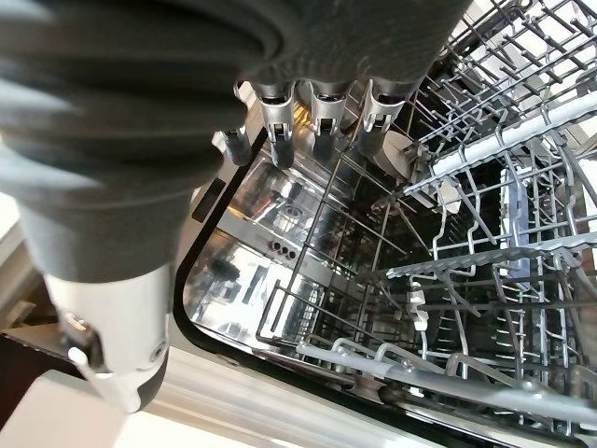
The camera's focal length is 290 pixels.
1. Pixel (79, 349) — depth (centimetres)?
7 centimeters
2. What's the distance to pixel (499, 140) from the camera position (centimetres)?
26 centimeters
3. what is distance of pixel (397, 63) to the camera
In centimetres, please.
7 centimeters
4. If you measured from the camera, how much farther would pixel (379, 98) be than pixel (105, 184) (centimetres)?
8 centimeters
